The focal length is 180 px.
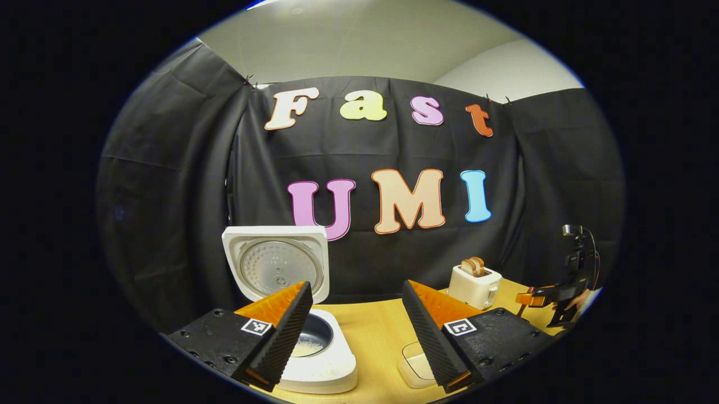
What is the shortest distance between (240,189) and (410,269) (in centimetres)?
86.8

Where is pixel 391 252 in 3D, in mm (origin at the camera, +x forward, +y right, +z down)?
(745, 145, 239)

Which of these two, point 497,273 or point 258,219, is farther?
point 258,219

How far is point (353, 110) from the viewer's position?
0.759 meters

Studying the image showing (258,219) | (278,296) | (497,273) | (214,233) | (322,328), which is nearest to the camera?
(278,296)

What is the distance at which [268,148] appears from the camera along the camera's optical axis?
0.750 meters

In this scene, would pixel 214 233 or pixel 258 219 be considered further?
pixel 258 219

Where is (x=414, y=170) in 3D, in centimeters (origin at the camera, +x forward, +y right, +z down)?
(73.6, 24.0, -16.4)

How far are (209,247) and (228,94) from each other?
82.0cm

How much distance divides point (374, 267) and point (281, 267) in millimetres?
484

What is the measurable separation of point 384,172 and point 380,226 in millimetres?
253

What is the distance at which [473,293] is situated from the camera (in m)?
0.445

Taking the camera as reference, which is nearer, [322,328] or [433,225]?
[322,328]

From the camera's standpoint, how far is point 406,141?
74.1 centimetres

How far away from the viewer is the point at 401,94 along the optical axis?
74.9 centimetres

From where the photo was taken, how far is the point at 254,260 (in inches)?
13.02

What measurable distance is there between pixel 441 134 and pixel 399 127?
0.703 ft

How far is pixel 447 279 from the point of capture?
70.8 centimetres

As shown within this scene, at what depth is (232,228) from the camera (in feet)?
1.009

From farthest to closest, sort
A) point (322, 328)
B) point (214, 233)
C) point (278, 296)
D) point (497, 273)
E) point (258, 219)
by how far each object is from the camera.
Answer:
point (258, 219) > point (214, 233) > point (497, 273) > point (322, 328) > point (278, 296)

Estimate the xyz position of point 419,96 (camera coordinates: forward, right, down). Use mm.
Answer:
(744, 321, -640)

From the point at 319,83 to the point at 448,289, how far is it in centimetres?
132.4

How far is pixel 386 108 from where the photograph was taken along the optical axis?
751 mm
